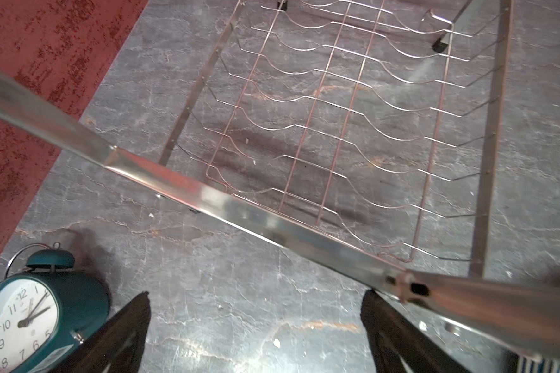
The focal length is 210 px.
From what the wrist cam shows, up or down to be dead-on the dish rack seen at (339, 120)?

Up

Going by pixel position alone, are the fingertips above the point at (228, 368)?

Yes

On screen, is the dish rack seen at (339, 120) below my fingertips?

No

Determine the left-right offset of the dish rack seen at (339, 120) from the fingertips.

Right: 0.110 m

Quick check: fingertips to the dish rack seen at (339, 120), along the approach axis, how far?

Approx. 0.214 m

